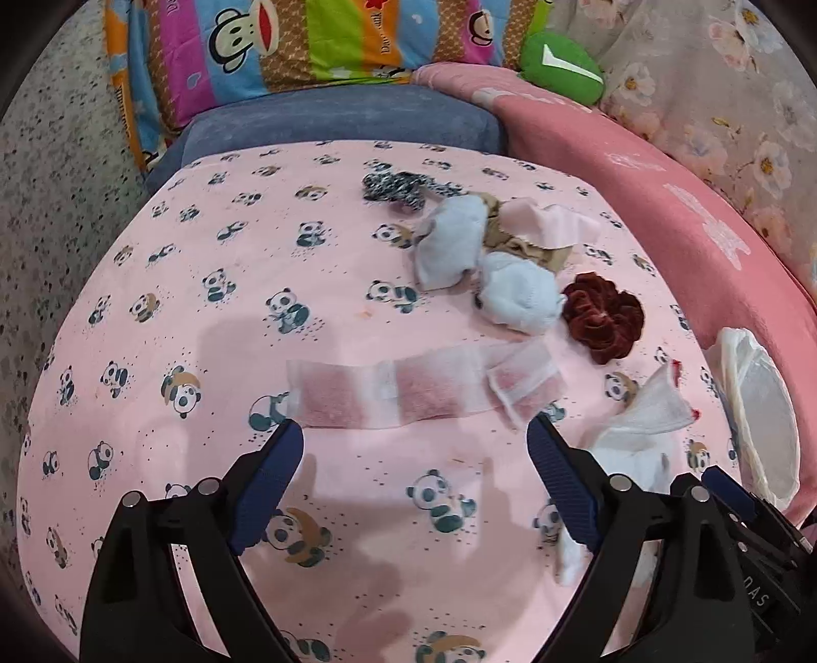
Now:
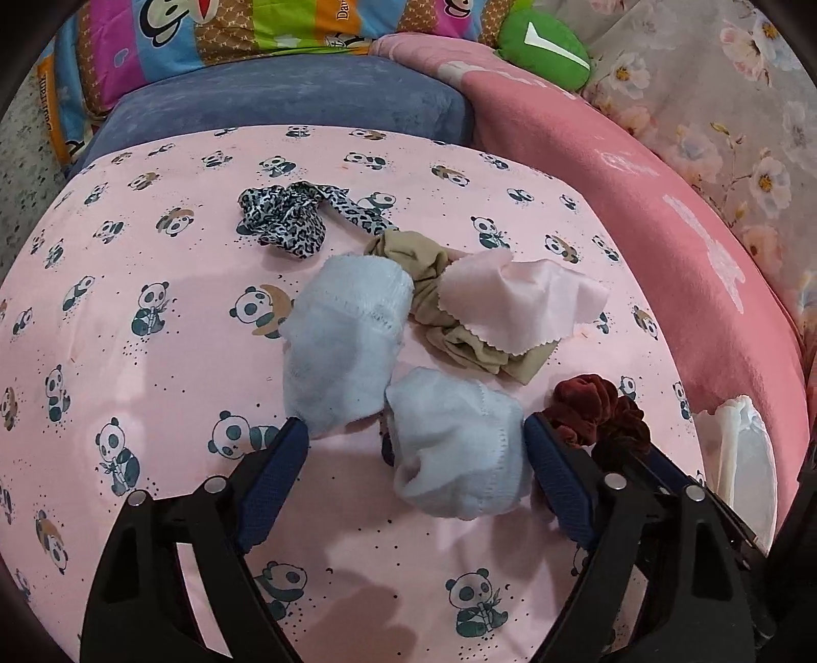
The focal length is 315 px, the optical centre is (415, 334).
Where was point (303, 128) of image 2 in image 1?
[385, 142]
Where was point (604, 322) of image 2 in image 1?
[608, 259]
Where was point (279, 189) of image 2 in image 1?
[390, 175]
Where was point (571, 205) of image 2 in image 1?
[584, 193]
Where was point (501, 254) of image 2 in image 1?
[530, 198]
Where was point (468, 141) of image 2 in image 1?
[504, 154]
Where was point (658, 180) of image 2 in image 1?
[663, 174]
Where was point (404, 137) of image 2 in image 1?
[458, 150]
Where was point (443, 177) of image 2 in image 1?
[490, 174]
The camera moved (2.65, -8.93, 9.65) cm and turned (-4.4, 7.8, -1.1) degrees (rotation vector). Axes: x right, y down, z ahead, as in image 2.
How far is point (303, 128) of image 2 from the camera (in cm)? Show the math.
Same point in image 1: (385, 142)
Lens distortion: too large to triangulate
Estimated depth ≈ 25.5 cm
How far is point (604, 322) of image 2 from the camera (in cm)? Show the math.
Same point in image 1: (608, 259)
Lens distortion: too large to triangulate
Estimated depth ≈ 20.4 cm
